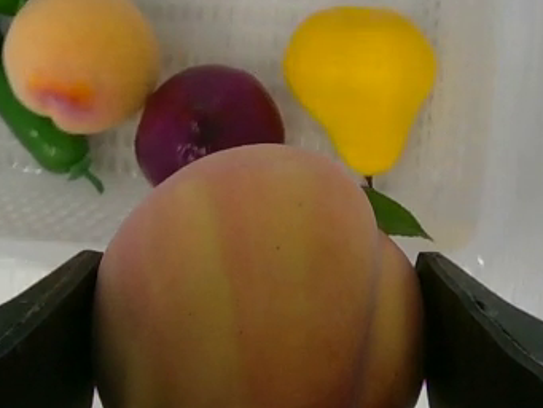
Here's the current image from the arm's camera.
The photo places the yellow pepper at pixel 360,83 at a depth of 29.7 centimetres.
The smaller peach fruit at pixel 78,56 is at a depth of 30.0 centimetres.
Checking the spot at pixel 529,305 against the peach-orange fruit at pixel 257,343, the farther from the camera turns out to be the spot at pixel 529,305.
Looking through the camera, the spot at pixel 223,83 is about 32.0 centimetres away.
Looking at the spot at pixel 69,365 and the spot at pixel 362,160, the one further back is the spot at pixel 362,160.
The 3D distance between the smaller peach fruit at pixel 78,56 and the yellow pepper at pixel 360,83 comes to 13.7 centimetres.
